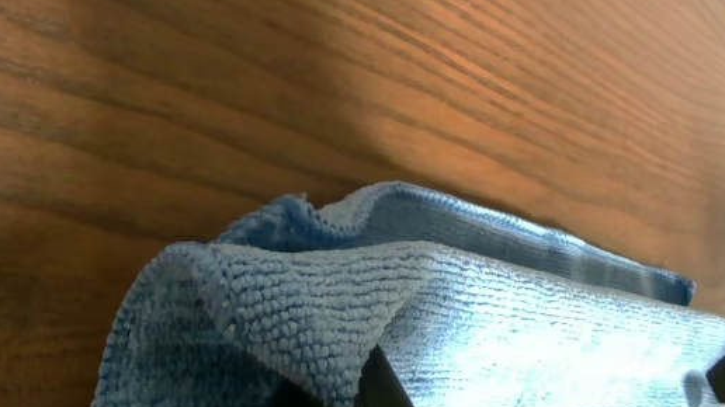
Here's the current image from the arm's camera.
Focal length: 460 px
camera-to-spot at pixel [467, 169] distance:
16.8cm
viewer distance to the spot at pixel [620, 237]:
24.5cm
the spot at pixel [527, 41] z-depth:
18.9cm
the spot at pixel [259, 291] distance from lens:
7.9cm
